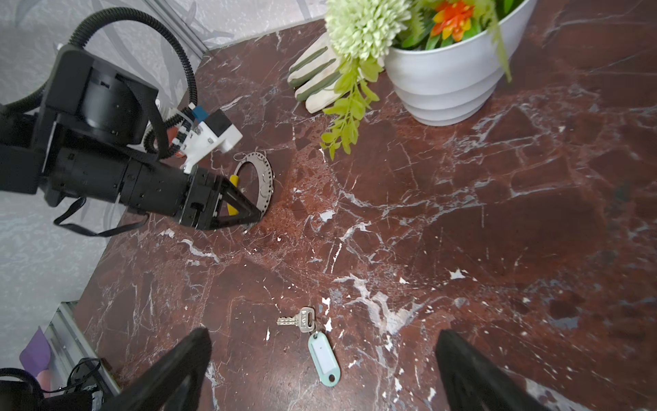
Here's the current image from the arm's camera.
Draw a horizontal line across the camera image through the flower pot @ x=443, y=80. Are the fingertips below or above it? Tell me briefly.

In the camera image, the fingertips are below the flower pot @ x=443, y=80.

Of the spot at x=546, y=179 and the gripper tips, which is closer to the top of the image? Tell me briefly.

The spot at x=546, y=179 is closer to the top edge than the gripper tips.

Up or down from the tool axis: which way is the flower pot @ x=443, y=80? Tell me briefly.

You'd move up.

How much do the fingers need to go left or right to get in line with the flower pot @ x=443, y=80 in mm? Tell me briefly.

Best guess: 110 millimetres right.

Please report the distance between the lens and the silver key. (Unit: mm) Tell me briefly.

Maybe 273 millimetres.

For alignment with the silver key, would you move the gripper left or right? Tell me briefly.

I'm going with left.

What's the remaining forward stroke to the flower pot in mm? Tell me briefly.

Around 163 millimetres forward.

